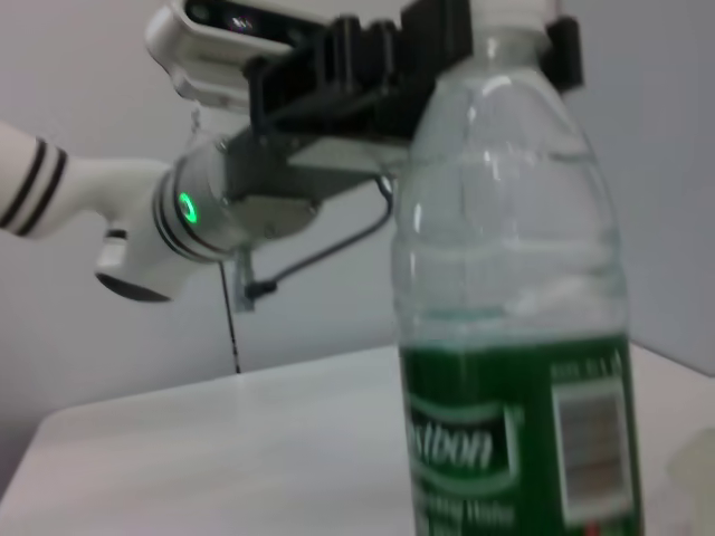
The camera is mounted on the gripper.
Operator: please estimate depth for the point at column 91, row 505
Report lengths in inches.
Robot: It's roughly 19.5 inches from the lens.
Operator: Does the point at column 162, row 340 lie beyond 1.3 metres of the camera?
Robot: Nope
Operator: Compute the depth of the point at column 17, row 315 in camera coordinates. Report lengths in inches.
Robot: The depth is 26.6 inches.
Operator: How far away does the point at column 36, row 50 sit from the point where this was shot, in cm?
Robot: Roughly 63.5 centimetres.
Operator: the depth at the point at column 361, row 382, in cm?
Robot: Maybe 67.9 centimetres.
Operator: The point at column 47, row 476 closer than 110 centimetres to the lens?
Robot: Yep
